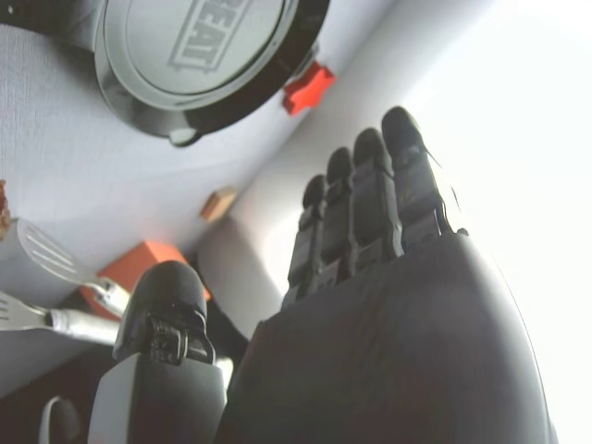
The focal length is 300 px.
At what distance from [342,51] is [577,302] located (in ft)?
1.26

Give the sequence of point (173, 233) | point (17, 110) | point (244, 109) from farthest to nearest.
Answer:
point (173, 233), point (244, 109), point (17, 110)

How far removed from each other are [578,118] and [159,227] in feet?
1.53

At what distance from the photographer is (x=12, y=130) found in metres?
0.16

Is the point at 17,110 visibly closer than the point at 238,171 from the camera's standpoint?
Yes

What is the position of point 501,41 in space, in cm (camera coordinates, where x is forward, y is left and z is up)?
(28.0, -17.3, 18.2)

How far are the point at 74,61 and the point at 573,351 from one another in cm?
54.6

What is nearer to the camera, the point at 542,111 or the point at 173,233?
the point at 542,111

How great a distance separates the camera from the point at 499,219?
1.149ft

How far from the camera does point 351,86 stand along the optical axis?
1.125 ft

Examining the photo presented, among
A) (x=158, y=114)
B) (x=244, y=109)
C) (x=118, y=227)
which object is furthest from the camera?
(x=118, y=227)

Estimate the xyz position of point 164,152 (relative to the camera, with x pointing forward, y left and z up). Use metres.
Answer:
(0.259, 0.129, 0.071)

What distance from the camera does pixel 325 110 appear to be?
0.36 m

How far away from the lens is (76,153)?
0.659 ft

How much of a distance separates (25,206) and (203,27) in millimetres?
175

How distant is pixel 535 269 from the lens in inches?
14.01

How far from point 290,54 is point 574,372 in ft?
1.62

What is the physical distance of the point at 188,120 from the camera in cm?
22.1

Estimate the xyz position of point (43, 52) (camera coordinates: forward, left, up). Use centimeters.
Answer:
(13.8, 12.8, 8.6)

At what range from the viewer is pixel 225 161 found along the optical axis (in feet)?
1.11

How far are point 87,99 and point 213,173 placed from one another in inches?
6.89

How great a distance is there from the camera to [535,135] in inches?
11.95

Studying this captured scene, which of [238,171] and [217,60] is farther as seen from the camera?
[238,171]
